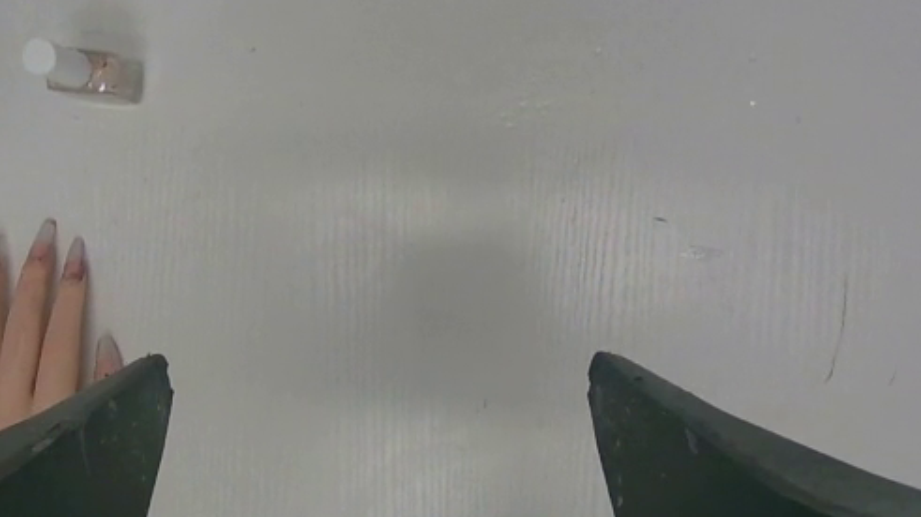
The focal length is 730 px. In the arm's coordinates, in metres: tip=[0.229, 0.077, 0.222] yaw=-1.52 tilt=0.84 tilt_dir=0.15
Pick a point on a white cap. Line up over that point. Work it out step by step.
White cap: pixel (64, 66)
Going straight down, the gripper lands at: (429, 298)
Gap right in the picture ≈ -0.159 m
Gap up in the picture ≈ 0.105 m
Picture right, in the arm's axes = (cos(yaw), sin(yaw)) = (cos(-1.52), sin(-1.52)) = (0.051, -0.999)
Picture up, in the arm's axes = (-sin(yaw), cos(yaw)) = (0.999, 0.051)
Move = gap right · picture right + gap up · picture up = -0.159 · (0.051, -0.999) + 0.105 · (0.999, 0.051) = (0.097, 0.164) m
Target = tip + move = (0.229, 0.077) + (0.097, 0.164) = (0.326, 0.241) m
Length of the move = √(0.097² + 0.164²) = 0.191 m
Already lined up (within 0.02 m)? 0.191 ≥ 0.02, so no
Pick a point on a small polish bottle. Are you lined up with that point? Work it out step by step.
Small polish bottle: pixel (109, 77)
Going straight down, the gripper lands at: (429, 298)
Gap right in the picture ≈ -0.151 m
Gap up in the picture ≈ 0.106 m
Picture right, in the arm's axes = (cos(yaw), sin(yaw)) = (cos(-1.52), sin(-1.52)) = (0.051, -0.999)
Picture up, in the arm's axes = (-sin(yaw), cos(yaw)) = (0.999, 0.051)
Move = gap right · picture right + gap up · picture up = -0.151 · (0.051, -0.999) + 0.106 · (0.999, 0.051) = (0.098, 0.156) m
Target = tip + move = (0.229, 0.077) + (0.098, 0.156) = (0.327, 0.233) m
Length of the move = √(0.098² + 0.156²) = 0.184 m
Lined up (within 0.02 m)? 0.184 ≥ 0.02, so no
